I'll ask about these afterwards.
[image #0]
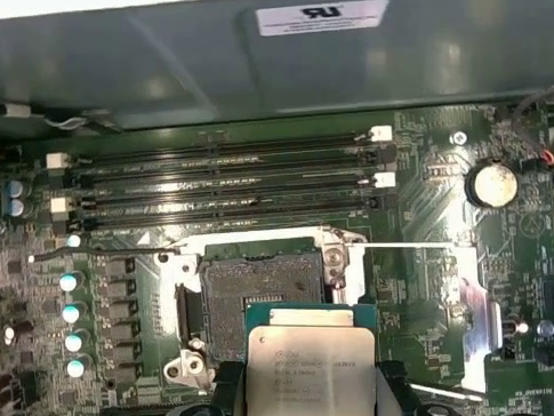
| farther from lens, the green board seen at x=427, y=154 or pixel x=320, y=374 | the green board seen at x=427, y=154 |
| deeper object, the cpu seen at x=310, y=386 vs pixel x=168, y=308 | pixel x=168, y=308 |
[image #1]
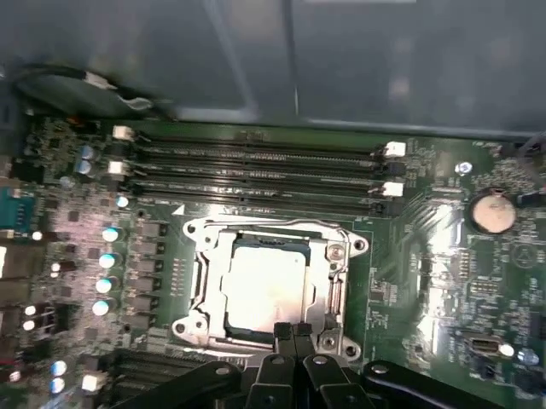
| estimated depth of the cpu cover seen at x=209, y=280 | 18.5 cm |
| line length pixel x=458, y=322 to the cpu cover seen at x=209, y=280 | 13.3 cm |
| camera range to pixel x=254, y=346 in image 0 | 15.6 cm |
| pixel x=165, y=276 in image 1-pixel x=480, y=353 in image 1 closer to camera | pixel x=480, y=353 in image 1 |
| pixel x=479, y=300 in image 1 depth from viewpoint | 17.4 cm |
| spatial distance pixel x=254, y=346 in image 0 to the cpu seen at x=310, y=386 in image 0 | 2.3 cm |
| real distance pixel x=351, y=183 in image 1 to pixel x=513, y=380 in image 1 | 12.9 cm |
